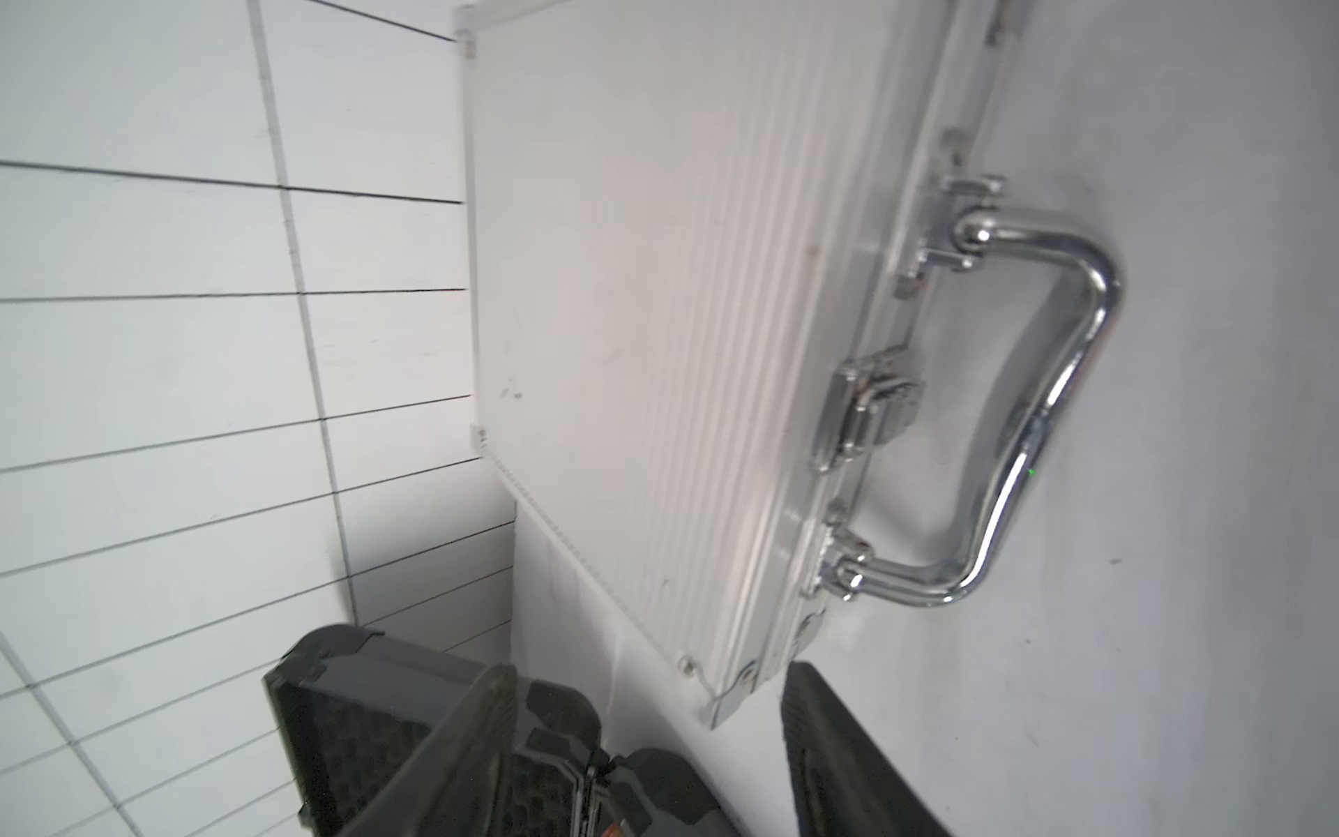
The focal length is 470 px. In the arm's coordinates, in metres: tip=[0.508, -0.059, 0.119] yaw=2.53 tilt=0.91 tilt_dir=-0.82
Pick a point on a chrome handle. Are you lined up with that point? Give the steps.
Chrome handle: pixel (1020, 234)
Where the gripper would land if lowered vertically: (867, 544)
Error right in the image ~ 0.022 m
Error up in the image ~ 0.082 m
Image right, in the arm's axes = (cos(yaw), sin(yaw)) = (cos(2.53), sin(2.53)) = (-0.819, 0.574)
Image up, in the arm's axes = (-sin(yaw), cos(yaw)) = (-0.574, -0.819)
Move = error right * image right + error up * image up = 0.022 * (-0.819, 0.574) + 0.082 * (-0.574, -0.819) = (-0.065, -0.055) m
Goal = tip + move = (0.508, -0.059) + (-0.065, -0.055) = (0.443, -0.114) m
Distance to move = sqrt((-0.065)**2 + (-0.055)**2) = 0.085 m
Lined up (within 0.02 m)? 0.085 >= 0.02, so no
